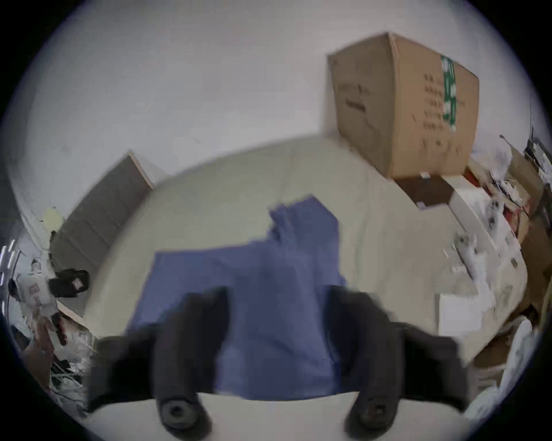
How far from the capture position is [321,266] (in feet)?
1.112

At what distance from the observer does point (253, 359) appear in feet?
0.735

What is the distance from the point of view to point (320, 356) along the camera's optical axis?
207 mm

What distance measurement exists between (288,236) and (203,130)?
3.075 ft

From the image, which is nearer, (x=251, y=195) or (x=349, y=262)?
(x=349, y=262)

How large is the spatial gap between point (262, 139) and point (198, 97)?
504 mm

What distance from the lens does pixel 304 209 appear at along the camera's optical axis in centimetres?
47.1

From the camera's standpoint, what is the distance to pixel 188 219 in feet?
1.932

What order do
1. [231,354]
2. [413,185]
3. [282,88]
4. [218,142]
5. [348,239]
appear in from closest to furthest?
[231,354]
[348,239]
[413,185]
[282,88]
[218,142]

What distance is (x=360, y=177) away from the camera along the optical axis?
0.523 meters

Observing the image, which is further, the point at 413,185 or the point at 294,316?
the point at 413,185

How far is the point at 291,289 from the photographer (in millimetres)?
315

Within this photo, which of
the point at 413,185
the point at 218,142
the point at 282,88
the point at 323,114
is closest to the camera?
the point at 413,185

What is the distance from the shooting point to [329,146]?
755 millimetres

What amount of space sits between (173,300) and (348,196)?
23.26 inches

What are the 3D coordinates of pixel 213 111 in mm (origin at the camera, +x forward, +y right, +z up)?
(810, -385, 674)

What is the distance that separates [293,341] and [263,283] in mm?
141

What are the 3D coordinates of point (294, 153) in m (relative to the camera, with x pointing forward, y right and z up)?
(0.770, 0.092, 0.339)

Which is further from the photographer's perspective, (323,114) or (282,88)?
(323,114)

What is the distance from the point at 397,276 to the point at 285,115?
0.979 m

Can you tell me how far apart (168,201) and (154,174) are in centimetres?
57.7

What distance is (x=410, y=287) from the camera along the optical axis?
0.241 metres

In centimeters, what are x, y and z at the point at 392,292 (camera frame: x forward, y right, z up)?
(25.2, 23.3, -14.3)
